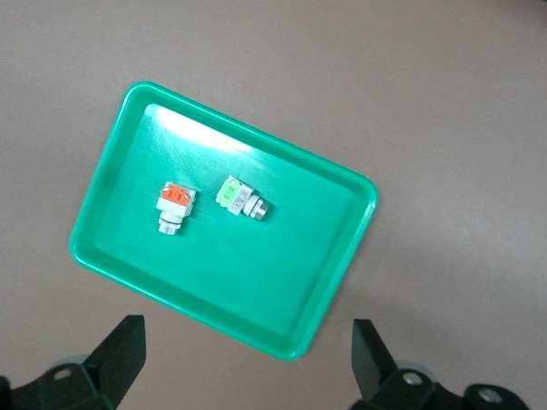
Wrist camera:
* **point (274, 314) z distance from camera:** 466 mm
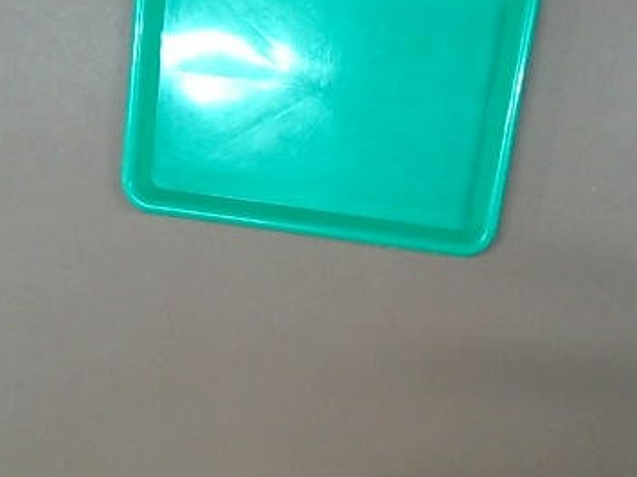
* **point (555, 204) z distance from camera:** 635 mm
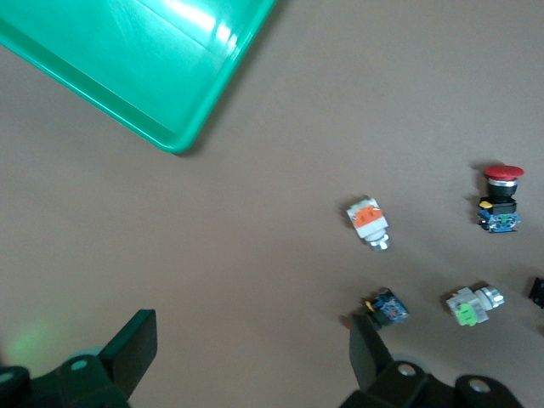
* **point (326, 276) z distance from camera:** 458 mm
